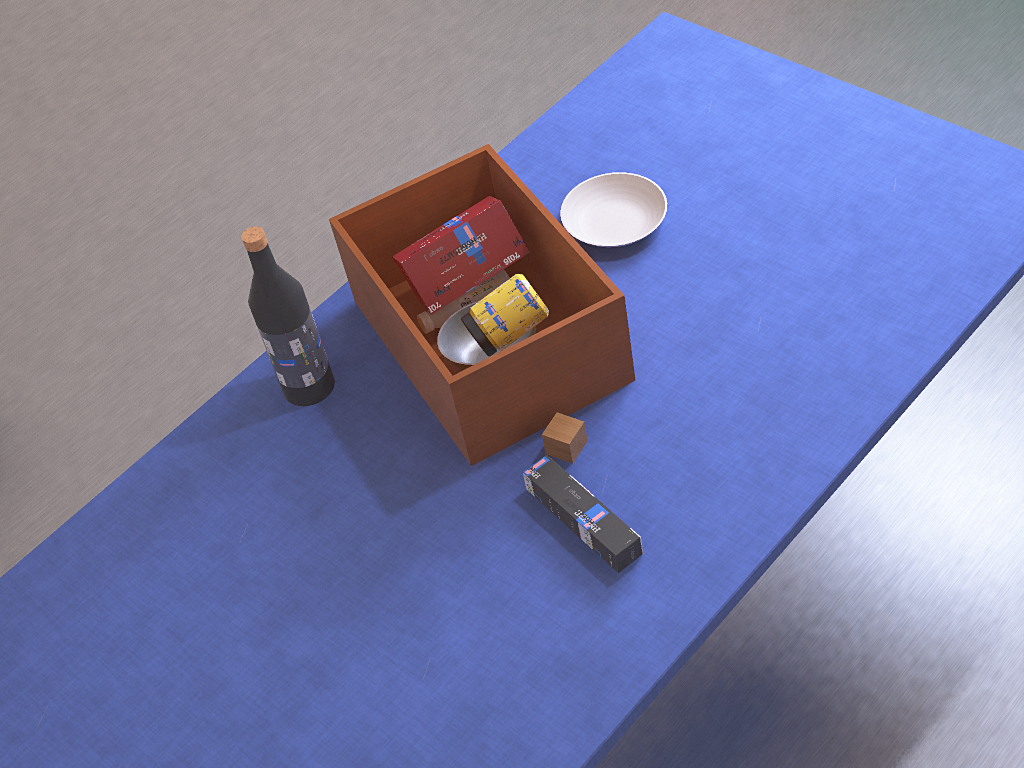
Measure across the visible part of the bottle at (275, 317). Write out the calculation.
Physical span ≈ 7.2 cm
Endpoints: (257, 325), (308, 306)
Apparent span = √((308 − 257)² + (325 − 306)²) = 54 px
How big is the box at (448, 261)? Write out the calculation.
Physical span ≈ 17.0 cm
Endpoints: (410, 286), (512, 222)
Apparent span = √((512 − 410)² + (286 − 222)²) = 120 px
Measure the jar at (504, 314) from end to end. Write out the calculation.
Physical span ≈ 10.1 cm
Endpoints: (474, 337), (535, 292)
Apparent span = √((535 − 474)² + (337 − 292)²) = 76 px
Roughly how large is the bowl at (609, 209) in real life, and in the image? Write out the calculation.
Physical span ≈ 15.9 cm
Endpoints: (561, 209), (666, 209)
Apparent span = 666 − 561 = 105 px
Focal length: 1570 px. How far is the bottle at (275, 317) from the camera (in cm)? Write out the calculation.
Distance = focal length × physical span ÷ apparent span = 1570 × 7.2 ÷ 54 = 209.3 cm
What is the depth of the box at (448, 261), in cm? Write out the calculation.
Distance = focal length × physical span ÷ apparent span = 1570 × 17.0 ÷ 120 = 222.4 cm
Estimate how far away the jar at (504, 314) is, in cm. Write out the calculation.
Distance = focal length × physical span ÷ apparent span = 1570 × 10.1 ÷ 76 = 208.6 cm
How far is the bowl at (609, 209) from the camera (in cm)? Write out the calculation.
Distance = focal length × physical span ÷ apparent span = 1570 × 15.9 ÷ 105 = 237.7 cm
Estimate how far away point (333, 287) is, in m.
3.28
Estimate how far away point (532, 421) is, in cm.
210.9
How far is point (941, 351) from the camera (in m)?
2.12
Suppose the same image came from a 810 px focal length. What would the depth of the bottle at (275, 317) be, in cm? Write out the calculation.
Distance = focal length × physical span ÷ apparent span = 810 × 7.2 ÷ 54 = 108.0 cm
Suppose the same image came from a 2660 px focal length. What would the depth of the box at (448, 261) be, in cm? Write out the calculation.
Distance = focal length × physical span ÷ apparent span = 2660 × 17.0 ÷ 120 = 376.8 cm
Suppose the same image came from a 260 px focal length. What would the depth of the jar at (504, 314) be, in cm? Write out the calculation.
Distance = focal length × physical span ÷ apparent span = 260 × 10.1 ÷ 76 = 34.6 cm
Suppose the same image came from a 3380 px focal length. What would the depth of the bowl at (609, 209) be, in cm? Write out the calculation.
Distance = focal length × physical span ÷ apparent span = 3380 × 15.9 ÷ 105 = 511.8 cm
